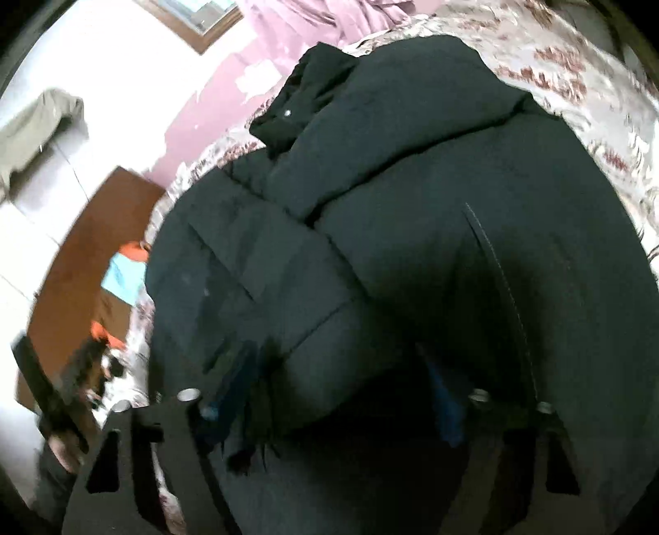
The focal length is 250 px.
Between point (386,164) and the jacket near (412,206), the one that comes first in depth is the jacket near (412,206).
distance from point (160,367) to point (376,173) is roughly 33 cm
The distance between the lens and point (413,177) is 14 cm.
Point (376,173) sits 17 cm from the camera.
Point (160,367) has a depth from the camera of 26 cm.
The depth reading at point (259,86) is 93 cm.
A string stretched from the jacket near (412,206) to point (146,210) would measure 159 cm.
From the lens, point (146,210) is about 118 cm away.
